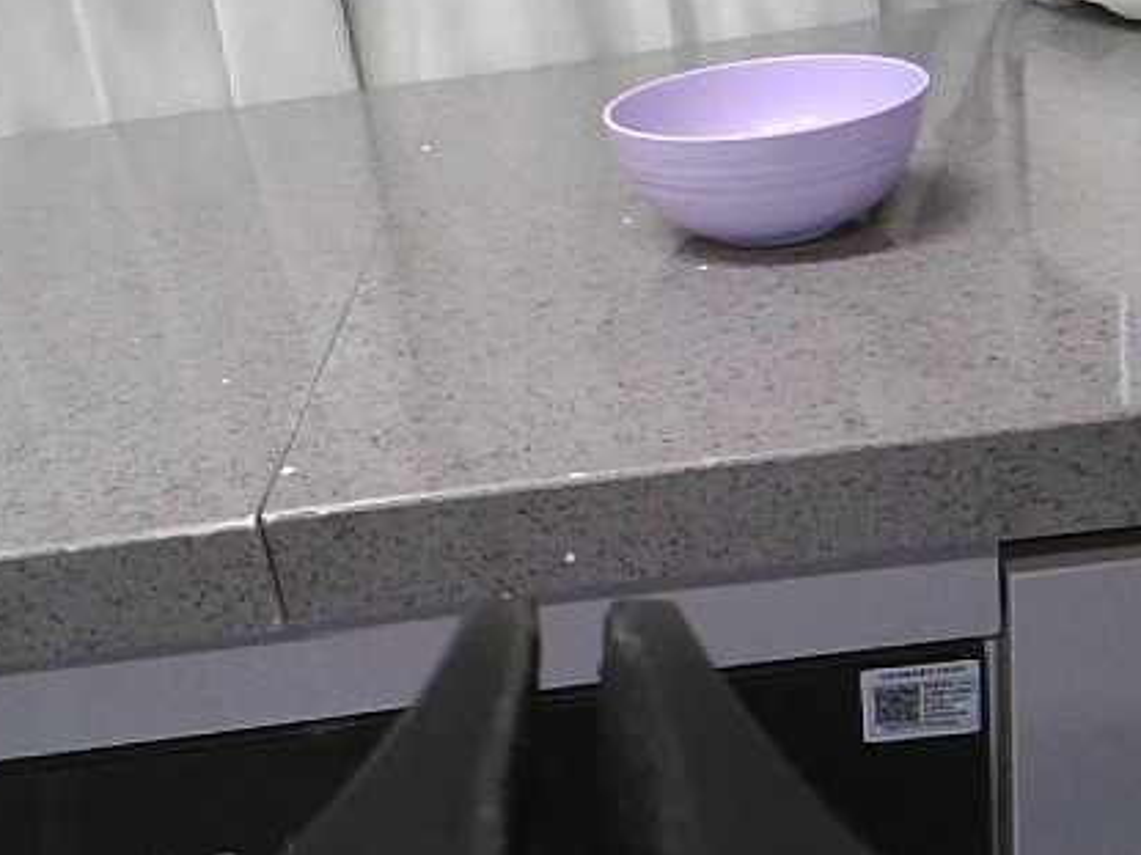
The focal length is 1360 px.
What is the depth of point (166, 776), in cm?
46.9
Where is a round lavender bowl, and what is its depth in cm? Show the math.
Location: (773, 149)
Endpoints: (628, 167), (918, 135)
Size in pixels = √((918 − 628)² + (167 − 135)²) = 292 px
True size ≈ 11.4 cm
Distance from the camera = focal length × true size / size in pixels = 1360 × 11.4 / 292 = 53.1 cm
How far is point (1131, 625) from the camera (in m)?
0.442
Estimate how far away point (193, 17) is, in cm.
99.0
